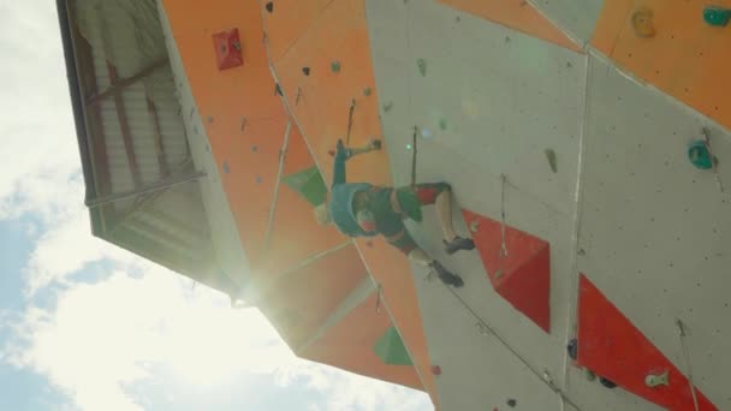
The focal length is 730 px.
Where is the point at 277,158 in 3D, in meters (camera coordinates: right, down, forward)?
(-0.73, -0.39, 6.04)

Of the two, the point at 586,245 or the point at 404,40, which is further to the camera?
the point at 404,40

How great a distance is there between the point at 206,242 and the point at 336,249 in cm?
208

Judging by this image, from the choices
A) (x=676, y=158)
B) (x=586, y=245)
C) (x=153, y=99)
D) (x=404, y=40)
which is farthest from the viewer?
(x=153, y=99)

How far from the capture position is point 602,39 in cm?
300

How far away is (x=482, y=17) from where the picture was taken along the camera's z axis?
3604mm

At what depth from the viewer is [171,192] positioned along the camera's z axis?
744 centimetres

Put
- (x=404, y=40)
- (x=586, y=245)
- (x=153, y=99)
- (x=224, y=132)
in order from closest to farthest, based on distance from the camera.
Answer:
(x=586, y=245) → (x=404, y=40) → (x=224, y=132) → (x=153, y=99)

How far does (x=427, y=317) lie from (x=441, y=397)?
59cm

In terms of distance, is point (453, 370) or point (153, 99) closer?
point (453, 370)

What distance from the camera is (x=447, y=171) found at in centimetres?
416

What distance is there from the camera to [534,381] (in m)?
4.14

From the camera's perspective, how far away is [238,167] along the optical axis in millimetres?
6203

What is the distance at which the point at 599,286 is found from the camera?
3430mm

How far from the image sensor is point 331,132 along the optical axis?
16.2 ft

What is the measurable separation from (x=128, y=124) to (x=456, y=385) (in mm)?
4312

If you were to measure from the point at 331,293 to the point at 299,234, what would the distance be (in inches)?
25.3

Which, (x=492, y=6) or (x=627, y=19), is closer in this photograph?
(x=627, y=19)

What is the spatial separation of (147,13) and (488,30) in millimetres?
4374

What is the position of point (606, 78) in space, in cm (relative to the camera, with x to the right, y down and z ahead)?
(100, -53, 302)

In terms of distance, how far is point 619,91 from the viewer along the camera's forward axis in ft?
9.82

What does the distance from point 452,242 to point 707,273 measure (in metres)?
1.47

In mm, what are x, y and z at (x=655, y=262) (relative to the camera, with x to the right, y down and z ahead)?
(1247, 245, 3117)
